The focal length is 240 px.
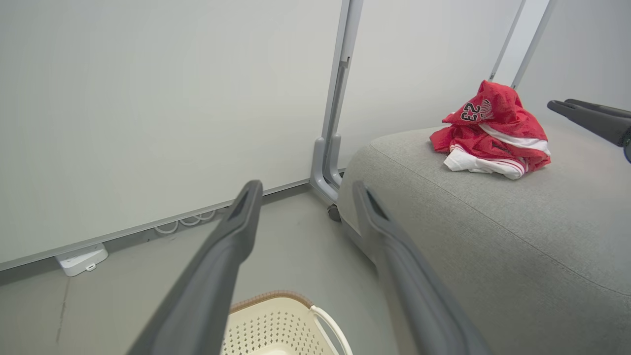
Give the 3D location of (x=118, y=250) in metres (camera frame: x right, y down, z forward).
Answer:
(-0.526, 0.215, 0.628)

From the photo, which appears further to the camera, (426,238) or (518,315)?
(426,238)

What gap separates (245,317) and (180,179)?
38.5 cm

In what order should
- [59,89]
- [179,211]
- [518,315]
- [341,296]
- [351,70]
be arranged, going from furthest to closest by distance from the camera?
[351,70]
[179,211]
[341,296]
[59,89]
[518,315]

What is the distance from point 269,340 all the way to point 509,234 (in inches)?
18.02

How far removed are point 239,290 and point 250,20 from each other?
2.058ft

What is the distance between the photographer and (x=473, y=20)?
3.284 feet

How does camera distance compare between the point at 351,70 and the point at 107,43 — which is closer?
the point at 107,43

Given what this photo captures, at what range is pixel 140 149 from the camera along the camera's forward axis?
1.729 feet

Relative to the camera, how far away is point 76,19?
37.4 centimetres

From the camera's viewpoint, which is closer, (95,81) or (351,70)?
(95,81)

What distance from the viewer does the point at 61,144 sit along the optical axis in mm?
440

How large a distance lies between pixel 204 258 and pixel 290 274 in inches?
24.35

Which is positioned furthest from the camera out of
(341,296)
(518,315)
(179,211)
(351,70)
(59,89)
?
(351,70)

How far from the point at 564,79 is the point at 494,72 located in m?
0.333

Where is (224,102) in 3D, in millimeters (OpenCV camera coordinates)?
(-220, -167, 585)

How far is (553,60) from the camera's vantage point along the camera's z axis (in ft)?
3.583

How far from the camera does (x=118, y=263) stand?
23.35 inches

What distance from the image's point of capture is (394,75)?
2.935ft

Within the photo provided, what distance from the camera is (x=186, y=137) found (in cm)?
57.3

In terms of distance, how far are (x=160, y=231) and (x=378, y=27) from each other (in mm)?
905

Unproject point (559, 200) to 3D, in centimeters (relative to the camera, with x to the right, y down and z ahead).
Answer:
(42.8, 5.2, 39.9)

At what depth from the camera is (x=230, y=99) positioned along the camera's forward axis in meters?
0.592
